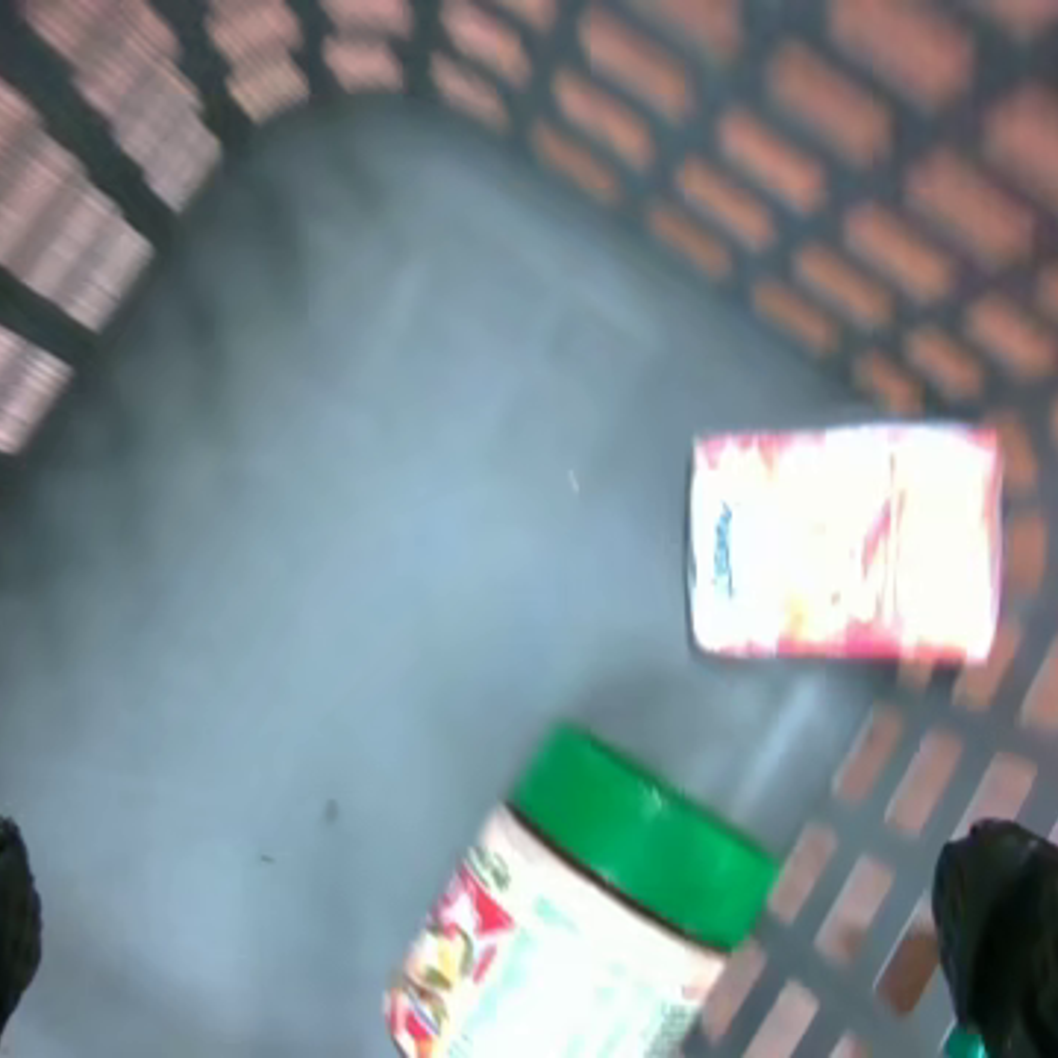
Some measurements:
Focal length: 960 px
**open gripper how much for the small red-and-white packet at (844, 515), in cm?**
It's about 7.3 centimeters across.

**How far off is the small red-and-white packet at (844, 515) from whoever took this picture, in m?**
The small red-and-white packet at (844, 515) sits about 0.238 meters away.

